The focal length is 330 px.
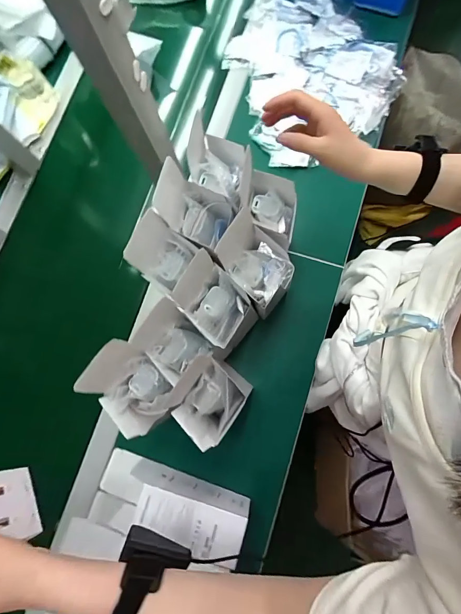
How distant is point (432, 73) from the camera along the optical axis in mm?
1062

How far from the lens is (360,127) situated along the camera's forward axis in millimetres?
634

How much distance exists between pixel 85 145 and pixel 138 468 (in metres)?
0.781

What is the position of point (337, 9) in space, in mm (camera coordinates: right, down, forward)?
(230, -634, 689)

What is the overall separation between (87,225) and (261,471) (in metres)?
0.726

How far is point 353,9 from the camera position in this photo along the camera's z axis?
679 mm

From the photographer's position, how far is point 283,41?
0.677m

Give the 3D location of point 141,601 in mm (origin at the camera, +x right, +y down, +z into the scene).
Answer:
(-74, 249, 289)

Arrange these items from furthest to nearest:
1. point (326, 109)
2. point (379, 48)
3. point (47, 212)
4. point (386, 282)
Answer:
point (47, 212) > point (379, 48) > point (386, 282) > point (326, 109)

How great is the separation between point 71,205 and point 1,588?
30.76 inches

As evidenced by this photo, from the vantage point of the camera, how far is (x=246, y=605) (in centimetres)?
28.8

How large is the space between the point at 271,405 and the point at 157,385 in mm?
247

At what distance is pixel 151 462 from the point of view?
572mm

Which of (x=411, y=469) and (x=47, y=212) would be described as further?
(x=47, y=212)

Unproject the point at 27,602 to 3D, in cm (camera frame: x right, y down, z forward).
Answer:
(-16.4, 24.0, 28.2)

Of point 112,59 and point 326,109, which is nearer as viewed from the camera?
point 112,59

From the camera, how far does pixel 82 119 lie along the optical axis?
2.669ft

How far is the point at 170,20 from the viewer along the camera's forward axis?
774mm

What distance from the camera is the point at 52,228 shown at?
82.6 centimetres

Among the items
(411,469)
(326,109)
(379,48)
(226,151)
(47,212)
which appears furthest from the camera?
(47,212)

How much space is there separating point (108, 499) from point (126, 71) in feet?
2.017

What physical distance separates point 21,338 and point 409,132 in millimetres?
1201

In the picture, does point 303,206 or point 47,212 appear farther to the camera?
point 47,212
